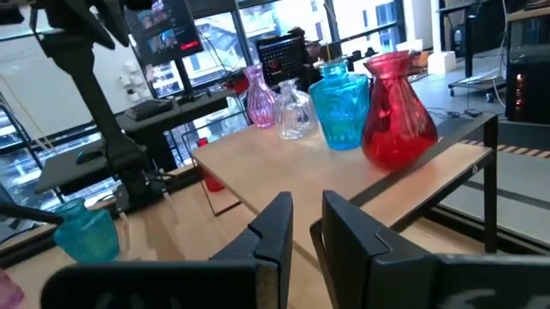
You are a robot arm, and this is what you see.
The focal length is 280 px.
State the lateral offset of the red vase at 400,133 with respect to the gripper tips.
Answer: 9.5 cm right, approximately.
Compute the distance between the fingertips and the teal-blue vase at 339,93.
Answer: 22.6 cm in a straight line.
Approach-axis distance from fingertips to the red vase at 400,133, please.
Answer: Roughly 14.2 cm.
